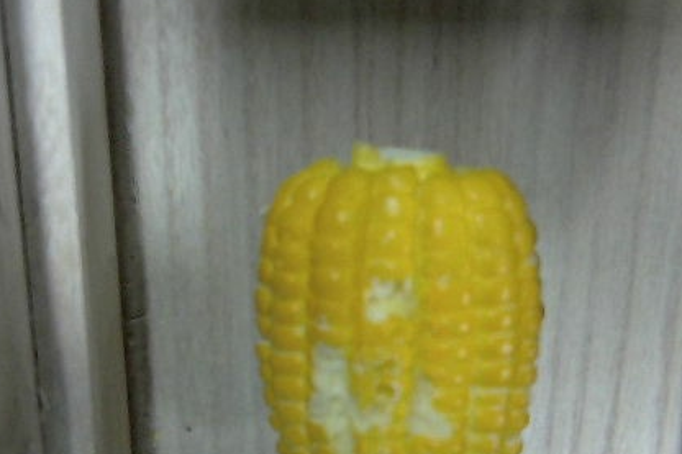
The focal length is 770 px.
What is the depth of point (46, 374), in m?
0.12
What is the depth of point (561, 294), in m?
0.17
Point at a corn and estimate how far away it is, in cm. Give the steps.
Pixel: (400, 290)
Opposite edges: (264, 384), (530, 384)
Apparent span = 530 - 264 = 266 px
Physical span ≈ 4.2 cm
Depth = focal length × physical span / apparent span = 770 × 4.2 / 266 = 12.2 cm
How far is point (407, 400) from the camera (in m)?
0.11
